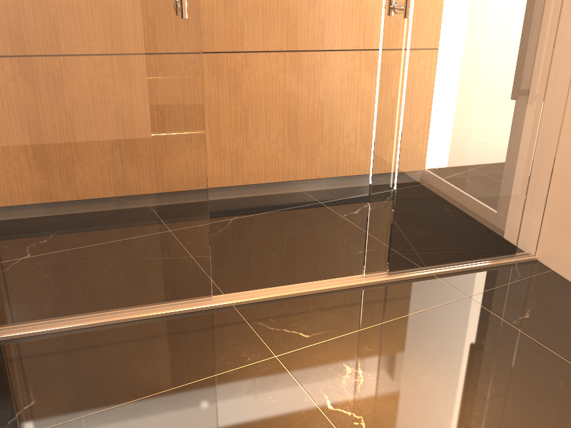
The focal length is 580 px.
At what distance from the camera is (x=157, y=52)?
2.14m

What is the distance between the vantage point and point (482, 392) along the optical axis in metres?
2.07

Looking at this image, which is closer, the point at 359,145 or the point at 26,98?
the point at 26,98

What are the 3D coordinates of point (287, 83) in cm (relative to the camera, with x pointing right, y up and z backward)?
(1, 80, -359)

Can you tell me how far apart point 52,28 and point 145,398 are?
51.6 inches

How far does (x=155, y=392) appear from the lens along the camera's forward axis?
2058 mm

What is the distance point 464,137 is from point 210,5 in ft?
5.32

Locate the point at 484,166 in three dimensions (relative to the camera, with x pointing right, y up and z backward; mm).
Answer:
(942, 223, -2732)

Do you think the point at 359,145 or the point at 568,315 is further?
the point at 359,145

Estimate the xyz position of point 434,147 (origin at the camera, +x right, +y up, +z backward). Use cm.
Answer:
(67, 30, -261)

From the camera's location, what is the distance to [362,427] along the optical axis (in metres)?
1.90

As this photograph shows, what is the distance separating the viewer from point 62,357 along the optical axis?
2.24m

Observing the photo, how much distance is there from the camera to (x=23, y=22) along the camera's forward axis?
1.99 m

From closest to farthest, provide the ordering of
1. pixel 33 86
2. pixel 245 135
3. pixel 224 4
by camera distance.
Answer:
1. pixel 33 86
2. pixel 224 4
3. pixel 245 135

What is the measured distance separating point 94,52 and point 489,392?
1.86 metres

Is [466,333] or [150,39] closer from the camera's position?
[150,39]

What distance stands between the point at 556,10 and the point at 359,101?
1.44 meters

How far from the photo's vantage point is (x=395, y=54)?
7.94 ft

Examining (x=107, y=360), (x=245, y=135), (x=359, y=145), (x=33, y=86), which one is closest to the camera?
(x=33, y=86)

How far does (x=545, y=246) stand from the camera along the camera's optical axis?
9.79 feet

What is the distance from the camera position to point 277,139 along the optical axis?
146 inches

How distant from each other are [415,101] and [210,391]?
1452mm

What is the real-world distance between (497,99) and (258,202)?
66.0 inches
